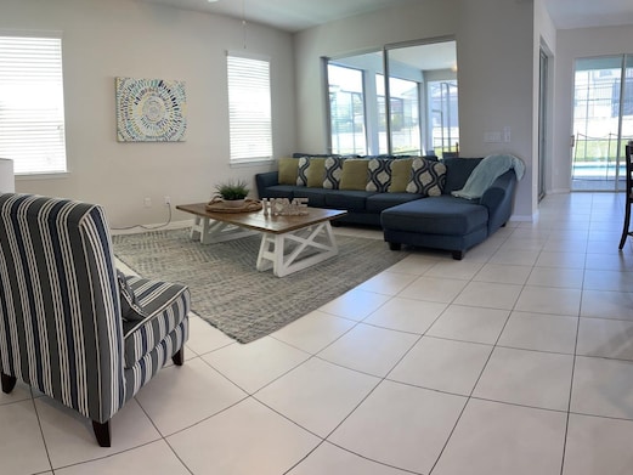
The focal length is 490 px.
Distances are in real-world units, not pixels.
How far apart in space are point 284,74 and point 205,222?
3.31 meters

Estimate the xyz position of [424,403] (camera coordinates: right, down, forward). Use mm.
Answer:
(446, 690, 2050)

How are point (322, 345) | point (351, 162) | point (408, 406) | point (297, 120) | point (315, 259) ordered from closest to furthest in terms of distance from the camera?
point (408, 406) < point (322, 345) < point (315, 259) < point (351, 162) < point (297, 120)

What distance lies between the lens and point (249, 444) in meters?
1.79

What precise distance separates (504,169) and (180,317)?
4.04 meters

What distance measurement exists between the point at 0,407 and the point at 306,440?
134 centimetres

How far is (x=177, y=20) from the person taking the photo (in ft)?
19.3

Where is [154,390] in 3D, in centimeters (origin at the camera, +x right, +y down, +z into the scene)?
(-73, 69, 217)

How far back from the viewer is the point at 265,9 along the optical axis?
6090mm

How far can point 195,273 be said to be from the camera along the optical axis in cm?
402

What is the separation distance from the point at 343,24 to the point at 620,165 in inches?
207

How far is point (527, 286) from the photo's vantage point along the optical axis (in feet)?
11.7

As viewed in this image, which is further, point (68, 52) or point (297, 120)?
point (297, 120)

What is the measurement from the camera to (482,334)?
2.73 meters

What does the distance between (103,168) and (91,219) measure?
429cm

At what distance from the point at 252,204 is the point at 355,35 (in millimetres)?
3293

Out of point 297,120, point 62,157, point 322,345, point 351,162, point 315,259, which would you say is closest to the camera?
point 322,345

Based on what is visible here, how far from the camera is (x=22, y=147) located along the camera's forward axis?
489 centimetres

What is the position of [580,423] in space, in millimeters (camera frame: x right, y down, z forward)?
(983, 695, 1884)

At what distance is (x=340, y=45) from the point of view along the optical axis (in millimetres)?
6888

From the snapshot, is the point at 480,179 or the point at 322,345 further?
the point at 480,179

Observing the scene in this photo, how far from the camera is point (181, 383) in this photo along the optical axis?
2240 millimetres

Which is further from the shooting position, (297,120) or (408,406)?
(297,120)
